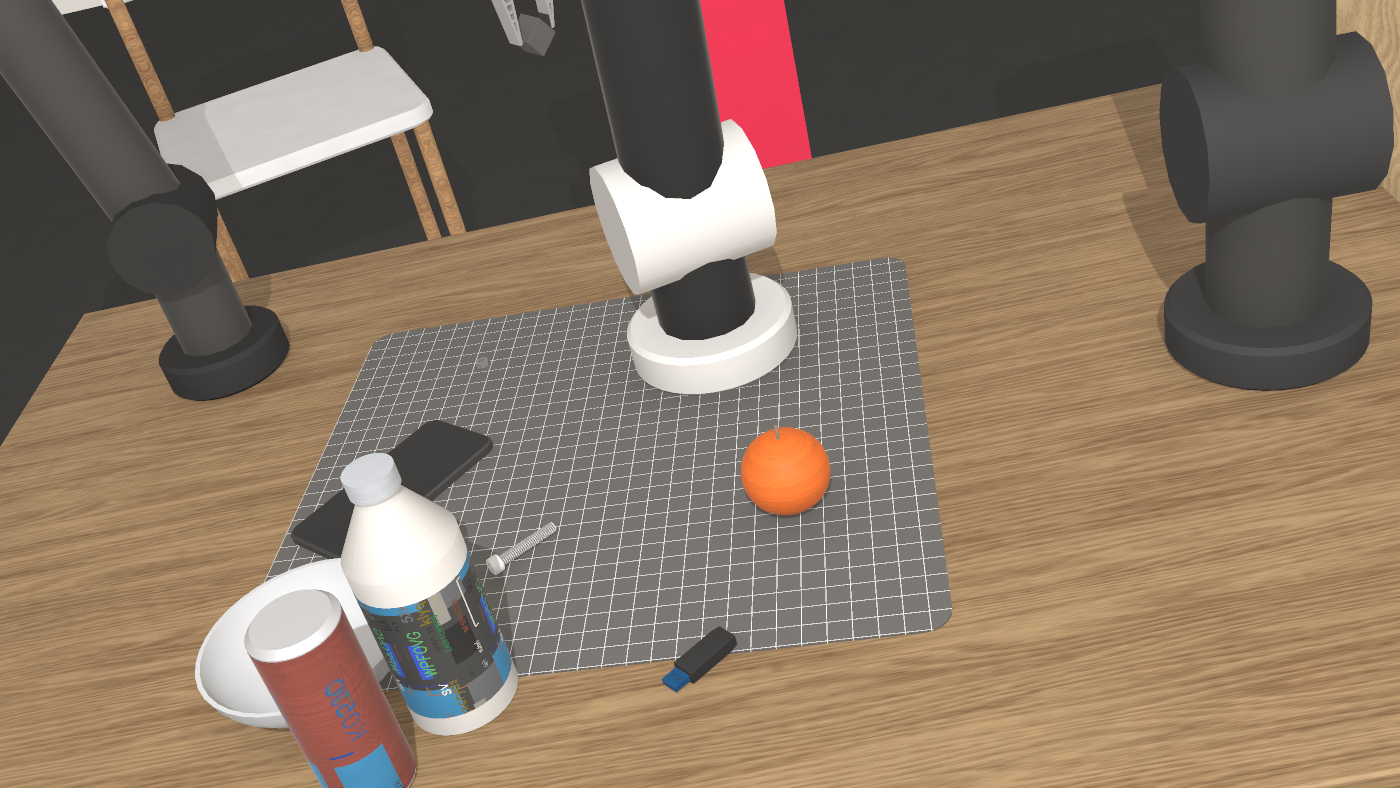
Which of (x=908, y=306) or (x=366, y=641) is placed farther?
(x=908, y=306)

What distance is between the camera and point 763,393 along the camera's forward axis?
104.5 centimetres

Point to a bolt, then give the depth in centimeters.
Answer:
(520, 548), 94.0 centimeters

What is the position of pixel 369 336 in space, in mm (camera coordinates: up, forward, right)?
(52, 1253, -302)

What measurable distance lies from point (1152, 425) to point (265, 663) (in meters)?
0.582

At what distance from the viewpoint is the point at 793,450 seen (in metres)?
0.892

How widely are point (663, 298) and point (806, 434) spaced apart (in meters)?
0.201

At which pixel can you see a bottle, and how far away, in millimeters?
[424,602], 764 millimeters

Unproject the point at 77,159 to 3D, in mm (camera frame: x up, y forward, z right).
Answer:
(188, 1102, -500)

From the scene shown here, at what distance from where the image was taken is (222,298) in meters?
1.199

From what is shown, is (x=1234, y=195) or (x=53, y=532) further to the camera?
(x=53, y=532)

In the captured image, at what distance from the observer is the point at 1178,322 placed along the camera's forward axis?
953mm

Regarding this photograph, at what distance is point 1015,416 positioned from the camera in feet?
3.151

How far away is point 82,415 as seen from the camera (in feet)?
4.079

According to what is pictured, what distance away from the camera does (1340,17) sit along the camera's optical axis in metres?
1.118

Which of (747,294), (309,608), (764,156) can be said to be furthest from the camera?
(764,156)

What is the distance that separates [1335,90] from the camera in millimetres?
832

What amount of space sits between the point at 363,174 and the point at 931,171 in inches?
89.76

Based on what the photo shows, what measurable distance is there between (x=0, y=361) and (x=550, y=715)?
97.88 inches
